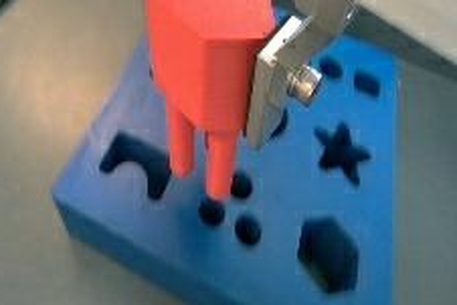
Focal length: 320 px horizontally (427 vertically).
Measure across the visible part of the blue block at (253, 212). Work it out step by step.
Real size: about 24.1 cm
Opposite edges: (59, 208), (392, 216)
Size in the image = sqrt((392 - 59)^2 + (216 - 208)^2) = 333 px
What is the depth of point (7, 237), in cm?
25.4
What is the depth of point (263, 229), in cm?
21.7
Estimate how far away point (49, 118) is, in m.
0.310
